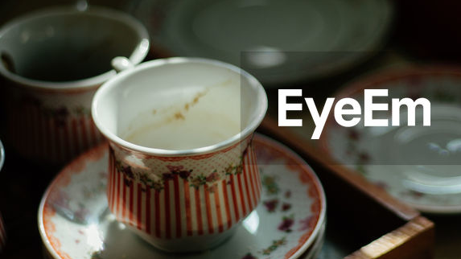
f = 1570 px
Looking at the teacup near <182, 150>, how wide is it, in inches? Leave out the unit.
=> 3.3
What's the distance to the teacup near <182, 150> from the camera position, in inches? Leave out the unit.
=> 26.2
